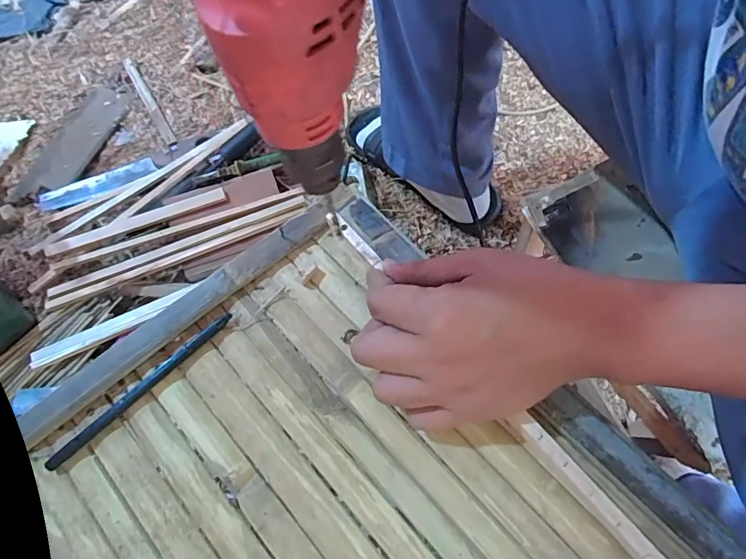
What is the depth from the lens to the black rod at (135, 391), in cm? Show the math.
Edges: (47, 470), (229, 313)
True size across the view: about 15.2 cm
Apparent size = sqrt((229 - 47)^2 + (470 - 313)^2) = 240 px
Focal length: about 470 px
Depth = focal length * true size / apparent size = 470 * 15.2 / 240 = 29.8 cm
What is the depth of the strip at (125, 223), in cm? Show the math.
Edges: (45, 255), (225, 193)
True size across the view: about 29.3 cm
Apparent size = sqrt((225 - 45)^2 + (255 - 193)^2) = 190 px
Depth = focal length * true size / apparent size = 470 * 29.3 / 190 = 72.5 cm
